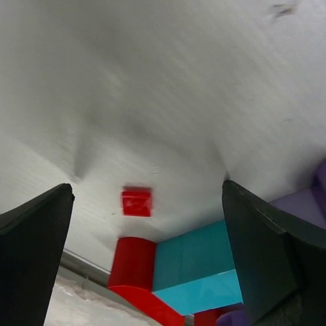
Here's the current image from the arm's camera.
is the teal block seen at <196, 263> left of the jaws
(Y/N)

N

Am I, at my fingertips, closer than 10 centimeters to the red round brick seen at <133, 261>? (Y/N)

Y

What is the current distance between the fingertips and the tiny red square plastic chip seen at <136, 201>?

about 0.5 inches

